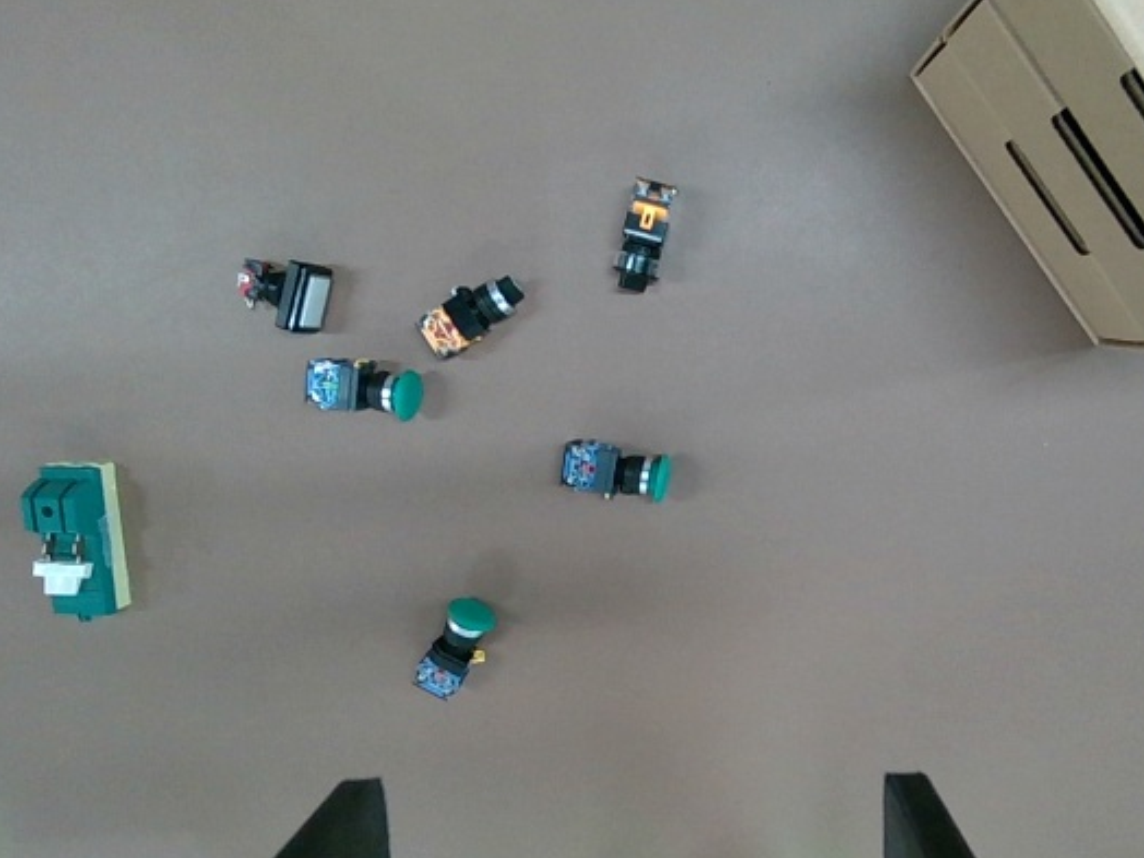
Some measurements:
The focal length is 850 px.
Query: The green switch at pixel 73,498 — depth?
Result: Close to 63.1 centimeters.
